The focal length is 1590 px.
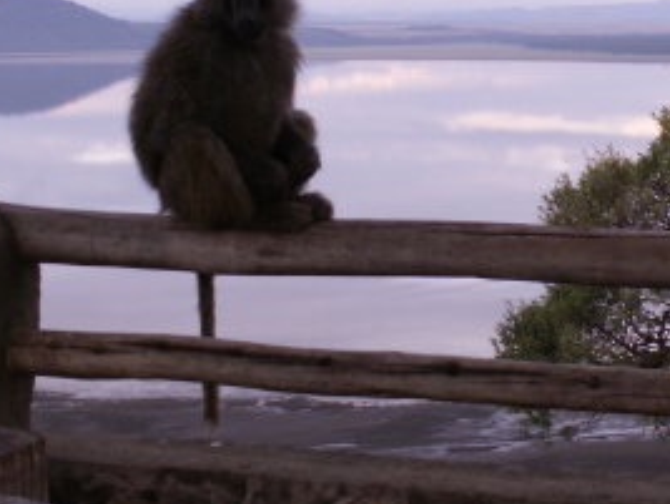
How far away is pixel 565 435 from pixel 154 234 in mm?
7124

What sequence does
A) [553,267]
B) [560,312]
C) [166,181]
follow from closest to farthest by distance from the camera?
[553,267] < [166,181] < [560,312]

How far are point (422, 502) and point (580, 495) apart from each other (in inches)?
15.6

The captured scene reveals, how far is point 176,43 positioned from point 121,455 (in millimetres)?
1389

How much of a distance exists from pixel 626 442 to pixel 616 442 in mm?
96

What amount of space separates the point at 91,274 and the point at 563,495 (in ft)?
60.7

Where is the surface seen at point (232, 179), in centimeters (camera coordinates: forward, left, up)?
(462, 29, 21)

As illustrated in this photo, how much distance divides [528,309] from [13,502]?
7.76 meters

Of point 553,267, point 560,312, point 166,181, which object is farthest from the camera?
point 560,312

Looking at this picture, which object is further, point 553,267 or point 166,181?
point 166,181

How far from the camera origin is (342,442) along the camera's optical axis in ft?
39.4

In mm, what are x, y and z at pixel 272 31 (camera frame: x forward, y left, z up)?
(5250, 208, 730)

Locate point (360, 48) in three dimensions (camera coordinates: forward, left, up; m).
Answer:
(38.15, -0.60, 4.90)

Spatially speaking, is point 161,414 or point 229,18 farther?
point 161,414

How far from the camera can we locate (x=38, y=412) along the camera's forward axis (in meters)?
12.9

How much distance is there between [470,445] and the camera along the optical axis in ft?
37.7

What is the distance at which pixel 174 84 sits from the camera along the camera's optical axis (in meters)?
5.04

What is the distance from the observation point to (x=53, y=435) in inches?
185

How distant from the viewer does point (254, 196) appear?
476 cm

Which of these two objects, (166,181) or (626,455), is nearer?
(166,181)

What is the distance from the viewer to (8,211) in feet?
15.4

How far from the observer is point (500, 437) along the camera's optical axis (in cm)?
1193

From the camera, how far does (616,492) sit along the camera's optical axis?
3.94 metres
